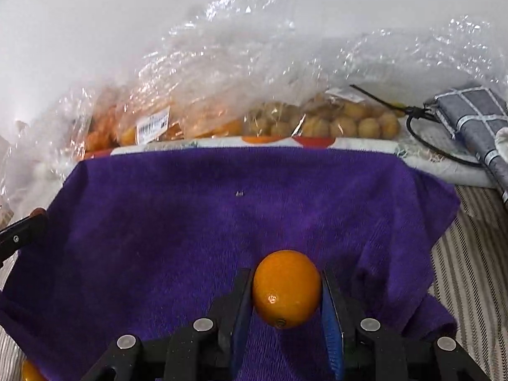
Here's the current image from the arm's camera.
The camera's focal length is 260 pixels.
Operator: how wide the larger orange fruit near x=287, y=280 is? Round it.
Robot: 1 inch, roughly.
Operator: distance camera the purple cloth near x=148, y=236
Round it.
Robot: The camera is 7 inches from the purple cloth near x=148, y=236.
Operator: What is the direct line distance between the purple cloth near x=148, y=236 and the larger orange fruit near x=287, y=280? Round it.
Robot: My estimate is 6 inches.
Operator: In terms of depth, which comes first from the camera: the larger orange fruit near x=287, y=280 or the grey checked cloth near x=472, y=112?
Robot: Closer: the larger orange fruit
